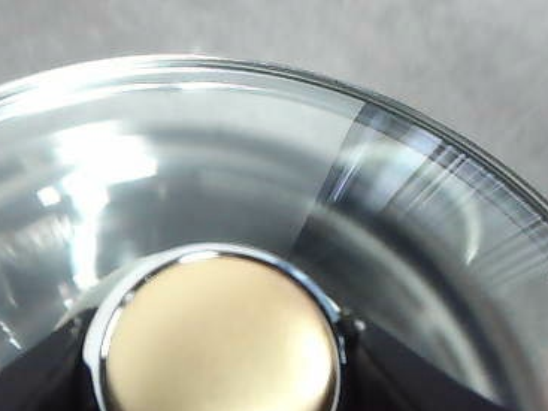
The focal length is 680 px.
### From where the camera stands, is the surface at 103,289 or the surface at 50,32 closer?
surface at 103,289

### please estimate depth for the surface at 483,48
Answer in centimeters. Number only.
53.5

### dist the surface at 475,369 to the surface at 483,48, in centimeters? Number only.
38.9

